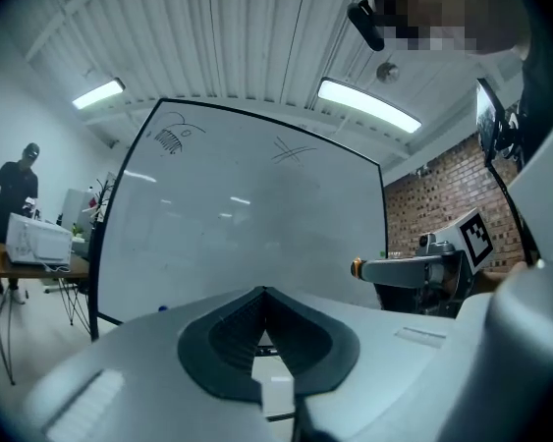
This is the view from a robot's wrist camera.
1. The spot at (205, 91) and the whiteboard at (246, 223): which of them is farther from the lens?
the spot at (205, 91)
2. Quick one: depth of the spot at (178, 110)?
45.0cm
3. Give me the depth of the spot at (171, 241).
38.8cm
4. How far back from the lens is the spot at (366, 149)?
218.2cm
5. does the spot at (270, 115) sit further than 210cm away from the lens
no
